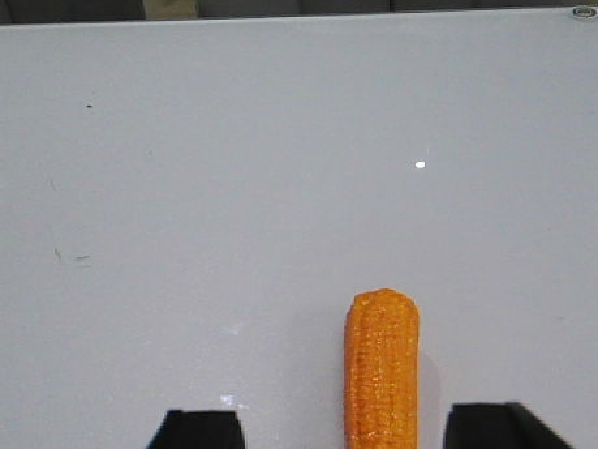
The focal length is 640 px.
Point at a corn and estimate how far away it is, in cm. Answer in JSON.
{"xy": [381, 326], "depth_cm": 37.6}
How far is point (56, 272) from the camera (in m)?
0.479
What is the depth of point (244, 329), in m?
0.433
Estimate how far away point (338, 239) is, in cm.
48.8
